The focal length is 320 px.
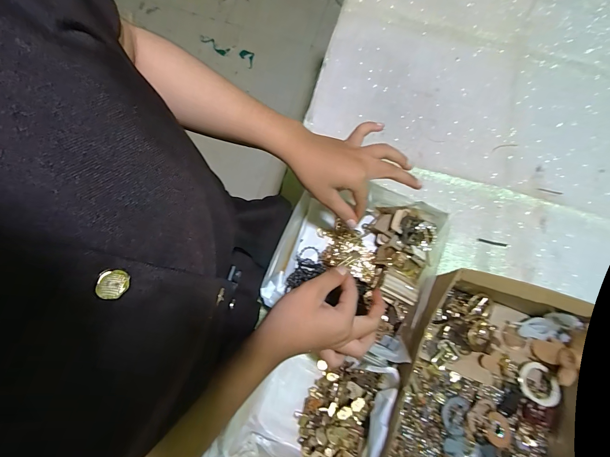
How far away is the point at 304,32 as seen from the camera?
1.506 meters

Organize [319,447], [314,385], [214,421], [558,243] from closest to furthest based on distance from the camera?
[214,421] < [319,447] < [314,385] < [558,243]

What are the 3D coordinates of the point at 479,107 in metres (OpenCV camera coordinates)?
(0.289, -0.200, 0.537)

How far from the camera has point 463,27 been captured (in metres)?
0.570

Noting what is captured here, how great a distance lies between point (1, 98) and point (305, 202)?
347 mm

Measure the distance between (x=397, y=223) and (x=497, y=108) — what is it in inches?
11.44

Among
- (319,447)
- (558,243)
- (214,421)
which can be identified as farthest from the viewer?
(558,243)

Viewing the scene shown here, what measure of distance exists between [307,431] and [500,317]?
29.2cm

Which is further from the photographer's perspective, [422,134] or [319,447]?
[422,134]

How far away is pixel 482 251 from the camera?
0.473 m

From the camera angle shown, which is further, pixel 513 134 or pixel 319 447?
pixel 513 134

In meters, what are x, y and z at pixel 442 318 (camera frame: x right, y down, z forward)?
(0.185, 0.122, 0.439)

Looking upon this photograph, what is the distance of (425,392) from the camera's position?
411 mm

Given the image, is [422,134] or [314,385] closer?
[314,385]

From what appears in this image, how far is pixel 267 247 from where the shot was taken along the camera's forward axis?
0.410 m

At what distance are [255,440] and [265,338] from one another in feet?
0.612

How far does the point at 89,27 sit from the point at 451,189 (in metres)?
0.475

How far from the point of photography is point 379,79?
0.546 m

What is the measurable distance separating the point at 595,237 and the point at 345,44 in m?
0.492

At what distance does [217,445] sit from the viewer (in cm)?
35.6

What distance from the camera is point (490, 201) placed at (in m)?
0.494

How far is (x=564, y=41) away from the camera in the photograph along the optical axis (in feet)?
1.816

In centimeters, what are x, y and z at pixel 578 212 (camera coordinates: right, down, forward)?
(41.2, -2.4, 48.8)
